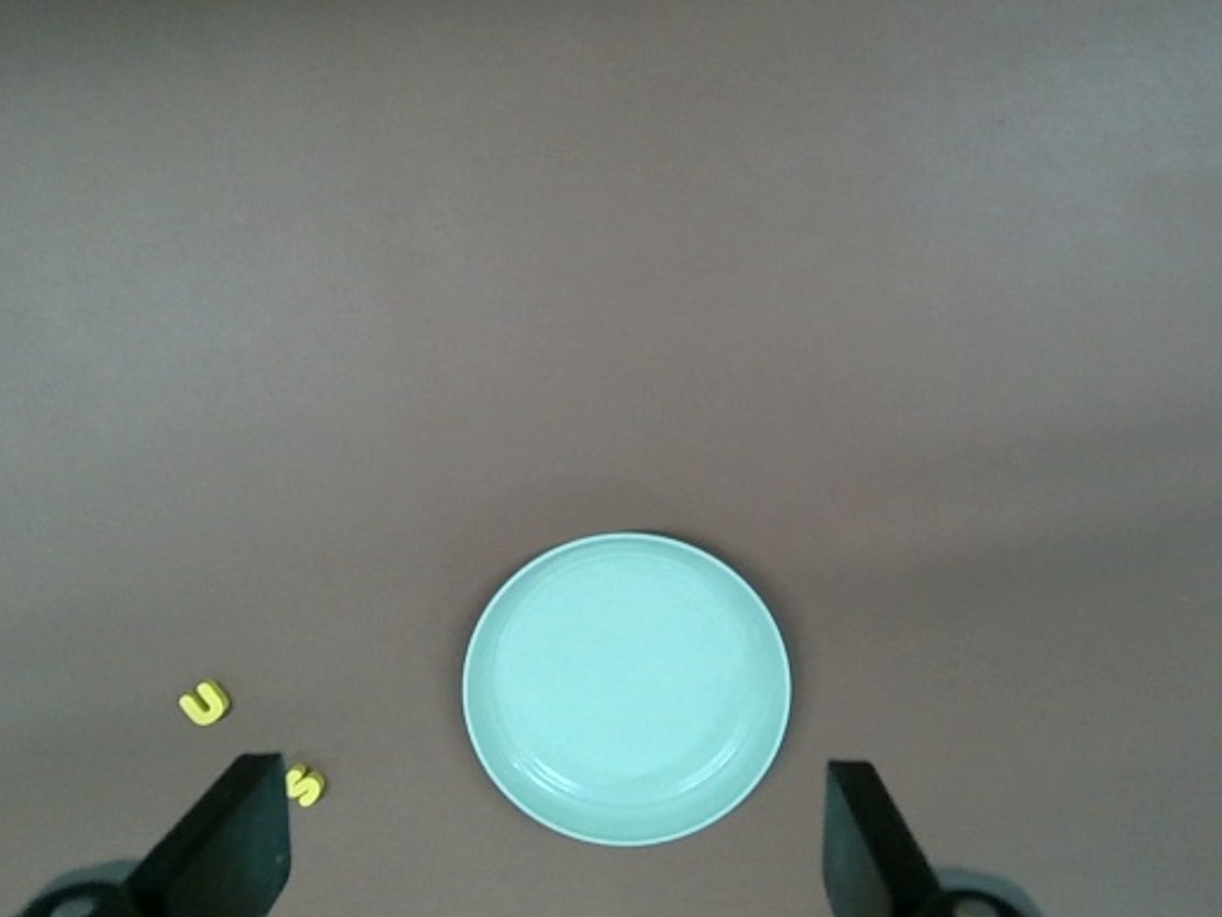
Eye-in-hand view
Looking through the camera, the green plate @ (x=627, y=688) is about 57.2 centimeters away.
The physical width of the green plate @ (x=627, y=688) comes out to 19.7 centimeters.
